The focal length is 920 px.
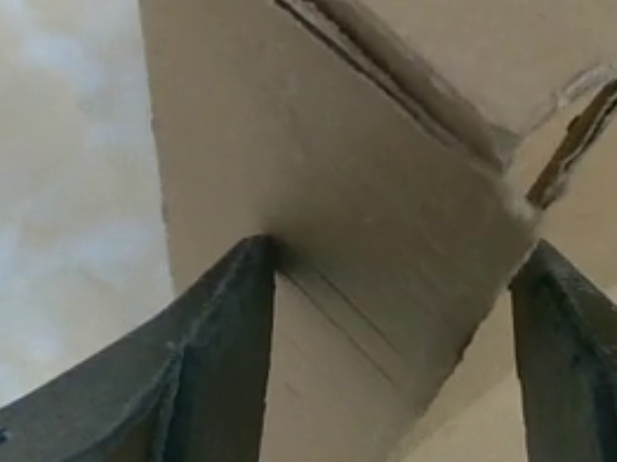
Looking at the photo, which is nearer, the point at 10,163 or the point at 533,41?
the point at 533,41

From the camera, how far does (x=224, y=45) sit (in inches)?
4.70

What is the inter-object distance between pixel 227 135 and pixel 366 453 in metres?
0.072

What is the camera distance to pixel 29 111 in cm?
27.3

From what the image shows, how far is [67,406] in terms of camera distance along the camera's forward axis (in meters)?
0.088

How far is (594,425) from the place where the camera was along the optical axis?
0.090 m

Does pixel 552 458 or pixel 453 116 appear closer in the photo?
pixel 453 116

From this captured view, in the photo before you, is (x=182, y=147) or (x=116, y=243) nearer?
(x=182, y=147)

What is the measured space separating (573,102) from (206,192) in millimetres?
79

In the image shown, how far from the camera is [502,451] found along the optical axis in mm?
289

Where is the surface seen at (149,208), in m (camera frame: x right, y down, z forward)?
(-0.046, -0.007, 0.277)

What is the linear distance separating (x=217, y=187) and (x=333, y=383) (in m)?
0.041

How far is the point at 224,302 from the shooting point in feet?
0.389

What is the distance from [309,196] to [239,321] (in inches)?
0.76

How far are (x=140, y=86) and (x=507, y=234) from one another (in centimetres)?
20.2

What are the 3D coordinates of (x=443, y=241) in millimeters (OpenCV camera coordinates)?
(16, 1, 108)

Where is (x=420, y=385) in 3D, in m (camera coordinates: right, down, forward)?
(0.017, 0.023, 0.139)

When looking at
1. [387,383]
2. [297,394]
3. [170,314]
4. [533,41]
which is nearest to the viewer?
[533,41]

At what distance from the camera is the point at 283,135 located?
0.122 m

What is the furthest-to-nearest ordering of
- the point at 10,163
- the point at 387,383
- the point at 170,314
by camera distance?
the point at 10,163, the point at 387,383, the point at 170,314

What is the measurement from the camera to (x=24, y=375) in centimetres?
26.3

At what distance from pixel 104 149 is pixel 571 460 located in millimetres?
200

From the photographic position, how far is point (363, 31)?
9.6 cm
